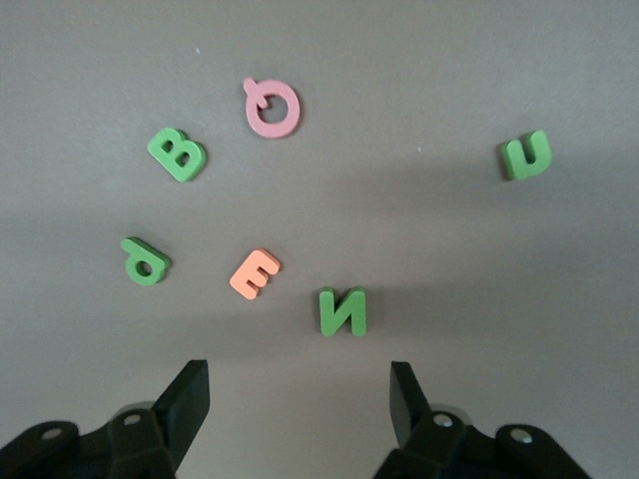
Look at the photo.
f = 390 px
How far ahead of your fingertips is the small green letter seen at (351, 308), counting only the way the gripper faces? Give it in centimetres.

approximately 9.2 centimetres

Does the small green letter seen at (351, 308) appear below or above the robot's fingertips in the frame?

above

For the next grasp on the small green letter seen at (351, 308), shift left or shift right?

right

